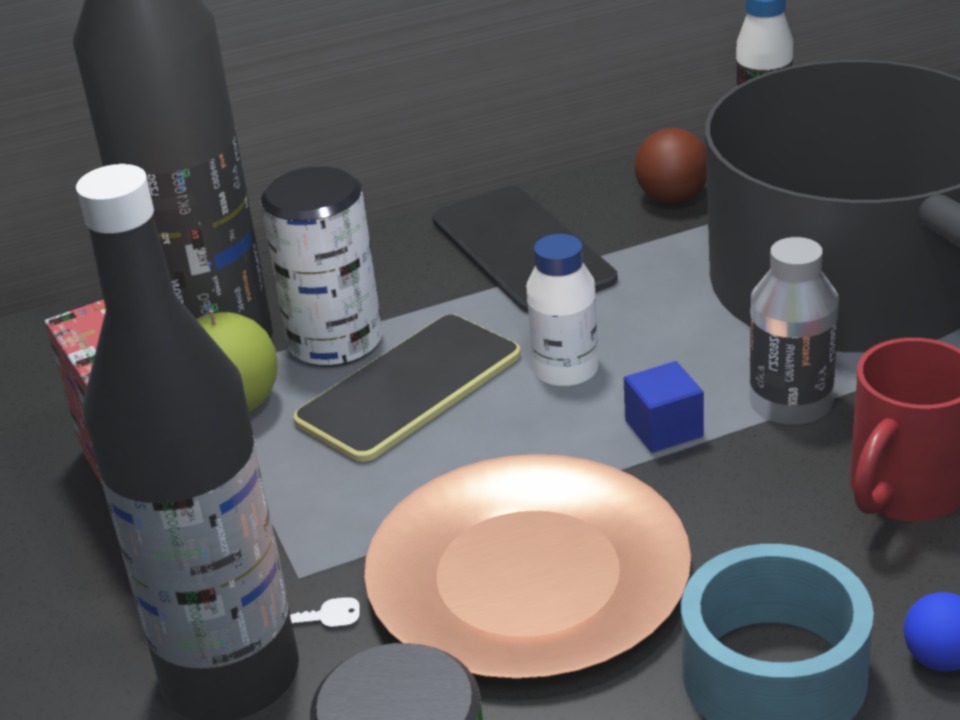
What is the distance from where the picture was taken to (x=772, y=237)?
104.5 centimetres

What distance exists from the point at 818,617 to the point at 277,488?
0.340m

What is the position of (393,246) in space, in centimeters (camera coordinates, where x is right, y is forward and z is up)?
(-6.5, 122.8, 8.5)

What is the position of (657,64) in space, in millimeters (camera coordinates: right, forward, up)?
(173, 1596, 288)

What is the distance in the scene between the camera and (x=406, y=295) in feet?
3.844

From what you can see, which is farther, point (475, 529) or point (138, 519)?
point (475, 529)

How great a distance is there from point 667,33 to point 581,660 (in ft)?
2.892

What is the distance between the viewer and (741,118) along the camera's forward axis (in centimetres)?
115.4

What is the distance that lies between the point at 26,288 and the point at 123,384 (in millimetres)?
783

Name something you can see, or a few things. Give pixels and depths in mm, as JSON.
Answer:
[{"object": "phone", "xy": [510, 239], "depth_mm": 1205}, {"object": "bottle", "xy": [793, 336], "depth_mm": 976}]

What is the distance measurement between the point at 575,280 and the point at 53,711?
0.405m

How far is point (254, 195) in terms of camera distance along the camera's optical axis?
151.4 cm

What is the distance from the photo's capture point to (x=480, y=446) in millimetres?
1022

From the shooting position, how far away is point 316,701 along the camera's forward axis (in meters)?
0.813

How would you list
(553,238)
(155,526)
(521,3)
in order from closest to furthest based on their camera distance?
(155,526)
(553,238)
(521,3)

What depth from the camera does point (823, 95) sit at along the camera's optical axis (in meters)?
1.174

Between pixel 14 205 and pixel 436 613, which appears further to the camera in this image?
pixel 14 205

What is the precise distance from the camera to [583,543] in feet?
3.070
